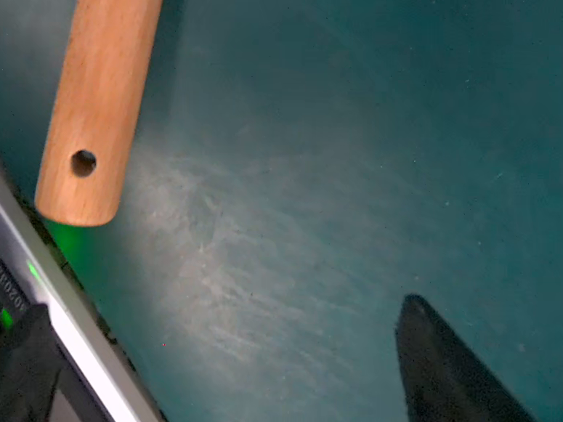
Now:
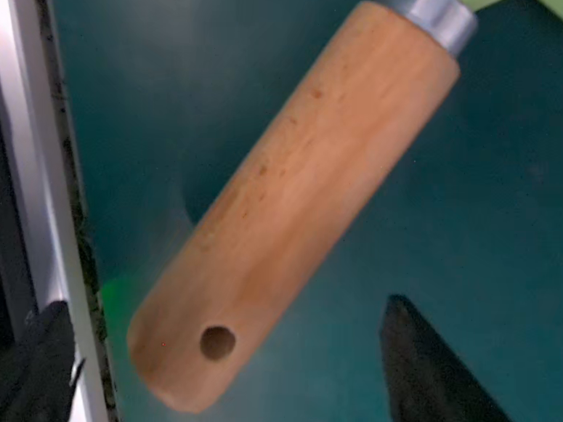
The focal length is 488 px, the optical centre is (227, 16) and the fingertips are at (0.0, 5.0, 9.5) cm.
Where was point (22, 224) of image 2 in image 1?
out of view
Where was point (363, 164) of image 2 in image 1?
[124, 1]
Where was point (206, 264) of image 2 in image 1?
[59, 120]
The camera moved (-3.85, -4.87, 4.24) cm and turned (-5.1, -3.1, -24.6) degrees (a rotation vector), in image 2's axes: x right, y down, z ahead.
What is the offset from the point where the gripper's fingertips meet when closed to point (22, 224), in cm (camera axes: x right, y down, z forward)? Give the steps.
In image 1: out of view, so can't triangulate
Estimated depth ≈ 12.6 cm
Right of the camera ≈ -5.3 cm
Down from the camera ≈ 5.0 cm
From the fingertips = (right, down, depth) - fingertips = (-5.3, 5.0, 12.6) - (0.0, 5.0, 9.5) = (-5.3, 0.0, 3.1) cm
Between the fingers? no
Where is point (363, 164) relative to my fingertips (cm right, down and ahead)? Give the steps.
In image 1: (124, 1)
Lens distortion: small
With the camera's turn undone = (124, 1) rotated by (5.1, 3.1, 24.6) degrees = (174, -77)
Disparity in y = -77 - 164 = -241 px
Pixels from centre = -77 - 16 = -93 px
Depth = (focal length · move down - pixels from centre · move ahead) / disparity = (488 · (-4.87) - (-93) · 4.24) / (-241) = (-2376.56 - (-394.32)) / (-241) = -1982.24 / (-241) = 8.2 cm
Right of the camera ≈ 2.3 cm
Down from the camera ≈ 2.3 cm
From the fingertips = (right, down, depth) - fingertips = (2.3, 2.3, 8.2) - (0.0, 5.0, 9.5) = (2.3, -2.7, -1.3) cm
Between the fingers? no
